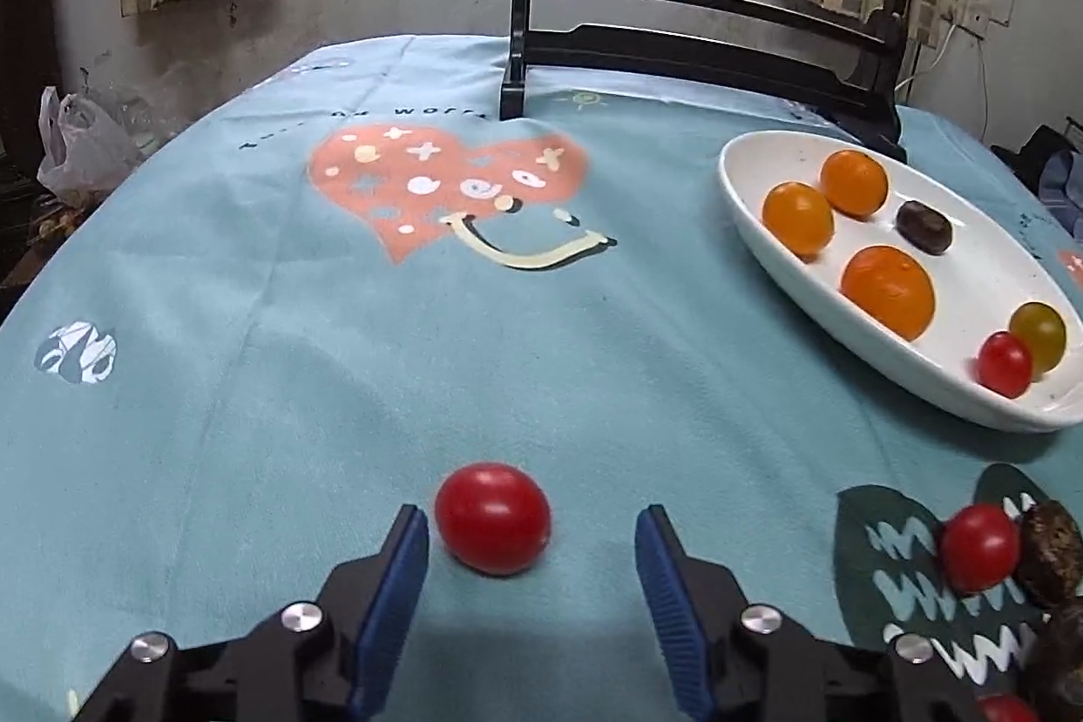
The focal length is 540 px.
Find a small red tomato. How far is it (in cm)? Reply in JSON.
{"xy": [488, 509], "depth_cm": 12.6}
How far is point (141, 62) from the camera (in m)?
0.833
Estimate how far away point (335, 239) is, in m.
0.224
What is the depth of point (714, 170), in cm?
30.3
